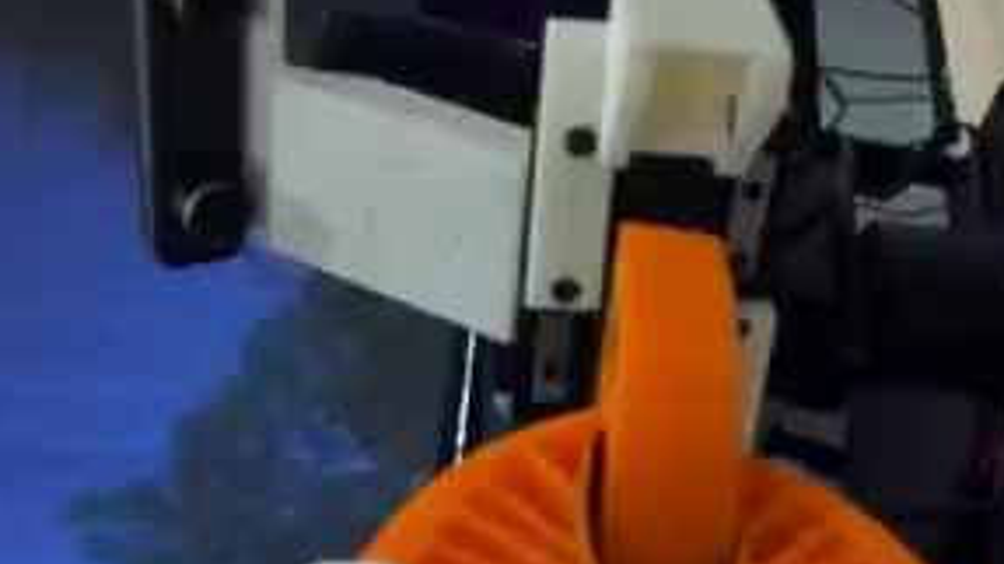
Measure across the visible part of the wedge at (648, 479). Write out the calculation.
Physical span ≈ 2.0 cm
Edge pixels: (596, 479), (743, 479)
Span in the image = 743 - 596 = 147 px
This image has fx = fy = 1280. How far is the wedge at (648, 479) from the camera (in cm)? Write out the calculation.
Depth = focal length * physical span / span in the image = 1280 * 2.0 / 147 = 17.4 cm
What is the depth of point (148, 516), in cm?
236.9
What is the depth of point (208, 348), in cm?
256.8
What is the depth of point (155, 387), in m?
2.508
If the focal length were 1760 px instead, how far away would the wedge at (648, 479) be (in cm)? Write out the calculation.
Depth = focal length * physical span / span in the image = 1760 * 2.0 / 147 = 23.9 cm
